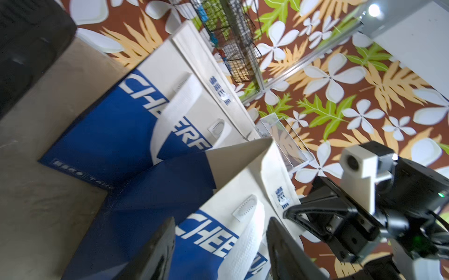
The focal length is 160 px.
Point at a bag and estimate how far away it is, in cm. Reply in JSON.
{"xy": [130, 132], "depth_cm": 22.5}
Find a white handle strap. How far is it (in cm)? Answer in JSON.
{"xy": [234, 267], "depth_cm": 14.5}
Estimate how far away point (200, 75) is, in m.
0.224
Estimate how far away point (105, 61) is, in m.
0.434
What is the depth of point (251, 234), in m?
0.153
